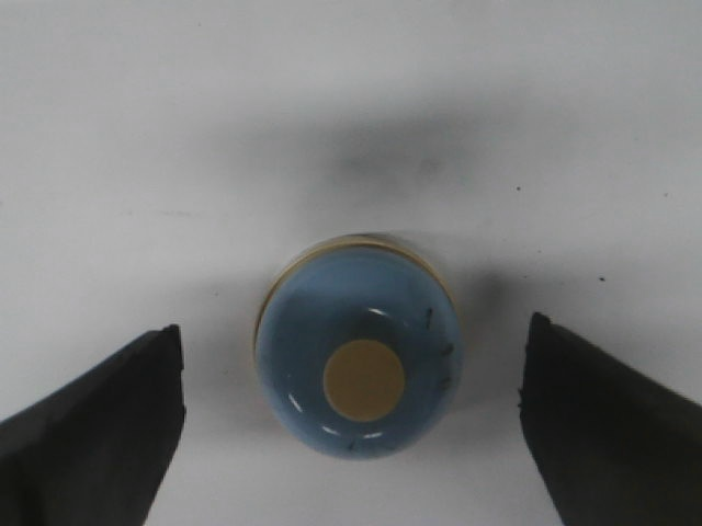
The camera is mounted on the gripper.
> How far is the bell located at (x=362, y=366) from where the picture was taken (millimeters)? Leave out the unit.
135
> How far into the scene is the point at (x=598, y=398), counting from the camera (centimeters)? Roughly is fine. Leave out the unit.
8
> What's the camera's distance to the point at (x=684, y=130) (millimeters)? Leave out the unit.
177
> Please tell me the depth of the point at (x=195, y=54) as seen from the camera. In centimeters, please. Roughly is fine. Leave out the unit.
17
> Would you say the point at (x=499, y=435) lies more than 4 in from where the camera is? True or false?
true
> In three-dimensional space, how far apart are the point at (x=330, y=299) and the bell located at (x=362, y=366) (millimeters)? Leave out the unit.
20
